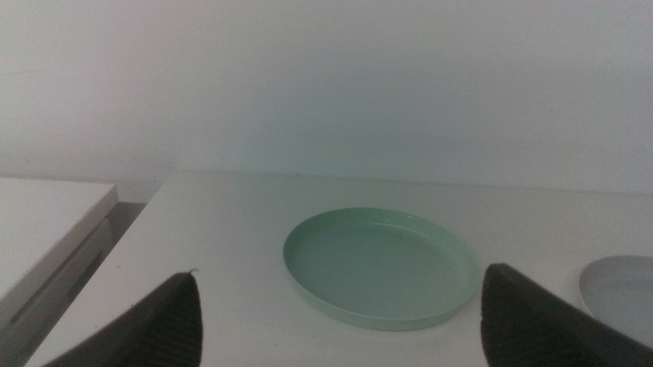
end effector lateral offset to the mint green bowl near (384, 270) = Right: 5 centimetres.
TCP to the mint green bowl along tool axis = 30 centimetres.
